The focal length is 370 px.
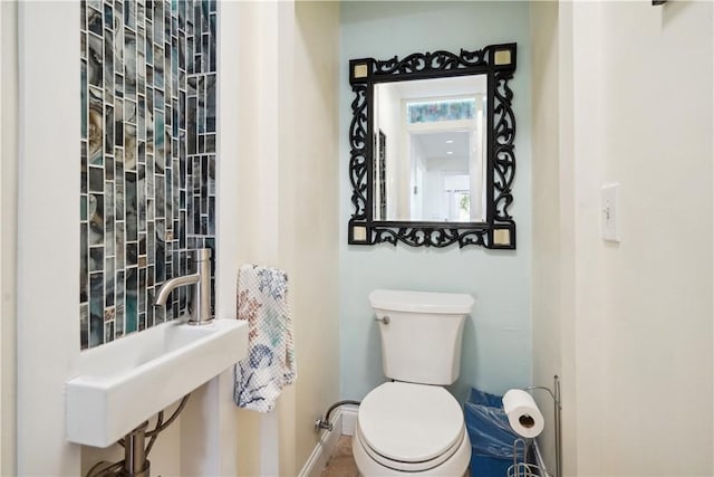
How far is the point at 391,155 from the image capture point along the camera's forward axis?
6.10 ft

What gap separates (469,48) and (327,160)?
0.85m

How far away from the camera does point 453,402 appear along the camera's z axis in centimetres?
138

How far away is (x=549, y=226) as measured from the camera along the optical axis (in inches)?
51.8

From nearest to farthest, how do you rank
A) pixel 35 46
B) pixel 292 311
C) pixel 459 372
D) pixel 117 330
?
1. pixel 35 46
2. pixel 117 330
3. pixel 292 311
4. pixel 459 372

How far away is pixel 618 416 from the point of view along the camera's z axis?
881 mm

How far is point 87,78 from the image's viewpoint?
68 centimetres

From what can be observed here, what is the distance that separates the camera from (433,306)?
1565mm

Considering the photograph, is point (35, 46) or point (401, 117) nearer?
point (35, 46)

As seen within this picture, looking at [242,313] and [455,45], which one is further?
[455,45]

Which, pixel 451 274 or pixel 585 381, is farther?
pixel 451 274

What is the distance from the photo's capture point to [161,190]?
2.89 ft

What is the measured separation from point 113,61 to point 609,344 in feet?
4.23

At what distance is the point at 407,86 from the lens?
183 cm

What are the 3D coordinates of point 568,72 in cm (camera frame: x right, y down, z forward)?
(58, -46, 102)

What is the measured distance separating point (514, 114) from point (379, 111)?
2.08 ft

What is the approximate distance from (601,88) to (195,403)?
1334 millimetres

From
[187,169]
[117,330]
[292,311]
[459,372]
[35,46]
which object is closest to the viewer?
[35,46]

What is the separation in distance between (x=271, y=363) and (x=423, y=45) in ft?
5.23

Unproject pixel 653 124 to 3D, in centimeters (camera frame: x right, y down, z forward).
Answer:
(57, -22, 71)

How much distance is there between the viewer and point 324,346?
5.53 ft

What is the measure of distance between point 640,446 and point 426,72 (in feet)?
5.29

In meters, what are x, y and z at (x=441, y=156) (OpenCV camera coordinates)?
(0.41, -0.40, 1.80)
